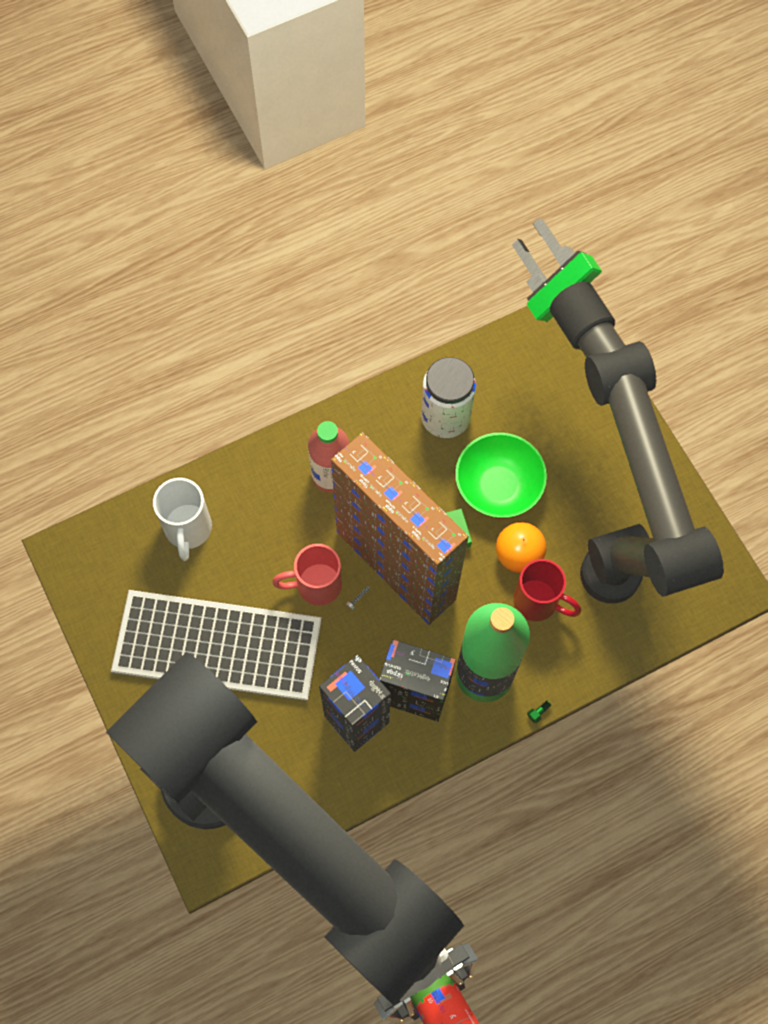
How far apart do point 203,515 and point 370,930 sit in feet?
2.676

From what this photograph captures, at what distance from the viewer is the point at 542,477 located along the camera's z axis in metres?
2.146

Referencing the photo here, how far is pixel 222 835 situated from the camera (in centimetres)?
199.1

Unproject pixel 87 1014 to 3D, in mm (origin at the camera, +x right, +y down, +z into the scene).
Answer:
(-563, 954, 2591)

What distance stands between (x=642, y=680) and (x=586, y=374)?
1067 mm

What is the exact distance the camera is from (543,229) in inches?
78.20

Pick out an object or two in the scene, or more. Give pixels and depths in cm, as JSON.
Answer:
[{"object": "bowl", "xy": [501, 475], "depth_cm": 218.3}, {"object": "bottle", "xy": [323, 452], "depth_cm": 204.8}]

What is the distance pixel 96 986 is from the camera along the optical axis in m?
2.609

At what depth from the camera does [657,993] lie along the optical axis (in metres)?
2.610

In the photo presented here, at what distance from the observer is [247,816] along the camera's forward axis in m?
1.373

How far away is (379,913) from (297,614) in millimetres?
726

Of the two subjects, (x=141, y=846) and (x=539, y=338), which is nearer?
(x=539, y=338)

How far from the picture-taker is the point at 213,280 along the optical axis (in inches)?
123.41

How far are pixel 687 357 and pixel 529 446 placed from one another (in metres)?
1.050

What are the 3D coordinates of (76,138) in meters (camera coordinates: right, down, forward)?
(-0.736, -0.894, 3.264)

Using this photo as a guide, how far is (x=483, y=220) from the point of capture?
3194 millimetres

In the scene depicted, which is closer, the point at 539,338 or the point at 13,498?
the point at 539,338

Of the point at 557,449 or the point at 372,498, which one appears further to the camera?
the point at 557,449
